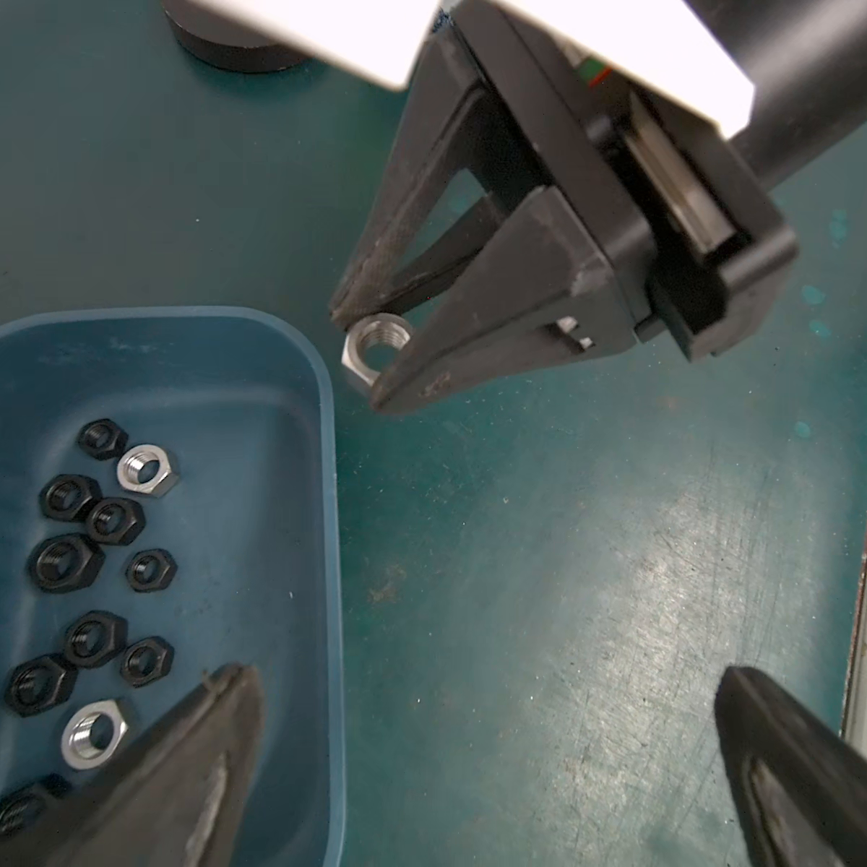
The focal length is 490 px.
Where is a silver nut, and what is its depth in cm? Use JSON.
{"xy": [143, 456], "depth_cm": 24.8}
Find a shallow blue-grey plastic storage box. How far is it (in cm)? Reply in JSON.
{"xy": [210, 381], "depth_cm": 26.4}
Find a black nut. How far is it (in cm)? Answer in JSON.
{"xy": [95, 639], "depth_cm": 22.4}
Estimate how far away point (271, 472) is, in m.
0.262
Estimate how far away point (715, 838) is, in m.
0.240
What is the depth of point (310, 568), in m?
0.249
